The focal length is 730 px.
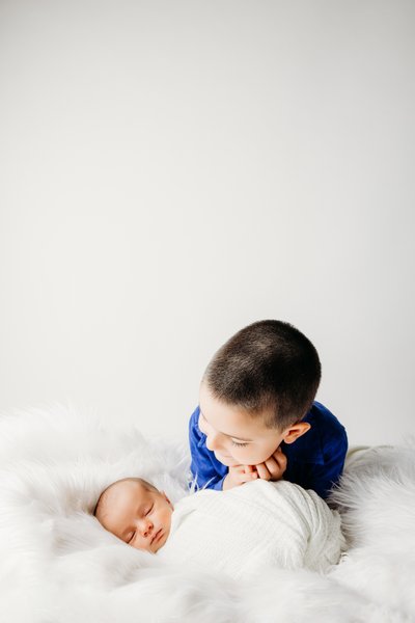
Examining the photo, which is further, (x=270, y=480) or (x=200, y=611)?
(x=270, y=480)

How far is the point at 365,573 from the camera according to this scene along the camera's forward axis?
1.05 meters

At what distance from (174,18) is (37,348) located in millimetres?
1112

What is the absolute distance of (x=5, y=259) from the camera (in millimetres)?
2375

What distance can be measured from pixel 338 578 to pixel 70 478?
0.51 m

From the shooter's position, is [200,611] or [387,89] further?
[387,89]

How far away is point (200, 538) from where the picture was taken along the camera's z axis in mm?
1141

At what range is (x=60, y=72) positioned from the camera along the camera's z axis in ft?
7.42

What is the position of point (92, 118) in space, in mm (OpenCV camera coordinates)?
(-354, -594, 2260)

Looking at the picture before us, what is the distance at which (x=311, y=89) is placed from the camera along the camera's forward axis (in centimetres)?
214

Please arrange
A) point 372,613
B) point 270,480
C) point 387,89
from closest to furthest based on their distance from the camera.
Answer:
point 372,613, point 270,480, point 387,89

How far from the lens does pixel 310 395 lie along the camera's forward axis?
1.18m

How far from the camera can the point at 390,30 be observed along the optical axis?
2078 mm

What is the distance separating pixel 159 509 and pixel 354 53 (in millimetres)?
1444

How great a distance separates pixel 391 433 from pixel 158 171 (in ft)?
3.44

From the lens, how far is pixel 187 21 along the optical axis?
2.18m

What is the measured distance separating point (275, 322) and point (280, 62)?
47.8 inches

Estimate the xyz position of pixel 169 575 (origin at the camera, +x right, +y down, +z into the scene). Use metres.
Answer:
(-0.05, 0.37, 1.02)

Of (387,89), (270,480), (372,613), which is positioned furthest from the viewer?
(387,89)

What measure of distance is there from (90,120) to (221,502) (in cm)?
145

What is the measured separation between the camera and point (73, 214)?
7.55 ft

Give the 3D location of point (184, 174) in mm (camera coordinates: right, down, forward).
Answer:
(-71, -415, 2227)

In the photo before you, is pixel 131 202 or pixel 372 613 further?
pixel 131 202
